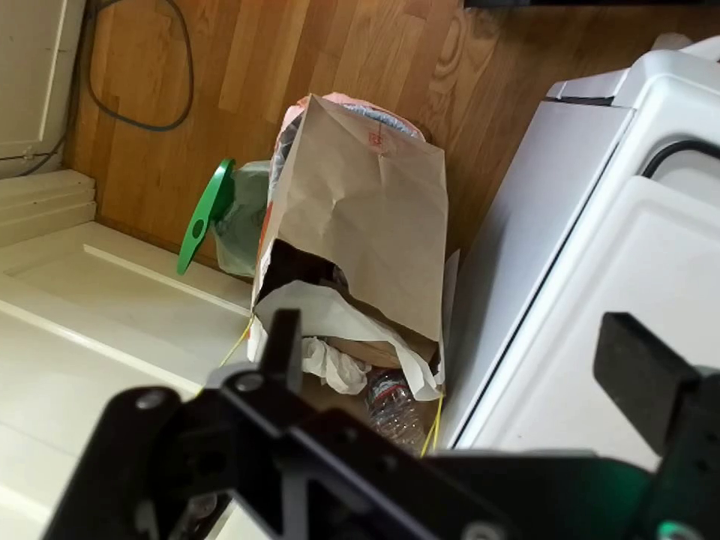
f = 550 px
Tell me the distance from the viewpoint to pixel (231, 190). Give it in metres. approx. 1.189 metres
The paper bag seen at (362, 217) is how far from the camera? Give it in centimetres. approx. 59.5 centimetres
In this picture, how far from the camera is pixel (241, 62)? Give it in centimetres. approx. 133.4 centimetres
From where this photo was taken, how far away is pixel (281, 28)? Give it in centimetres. approx. 129.0 centimetres
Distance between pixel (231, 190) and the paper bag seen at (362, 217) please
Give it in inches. approx. 26.3 inches
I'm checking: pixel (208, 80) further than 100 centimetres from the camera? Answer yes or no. yes
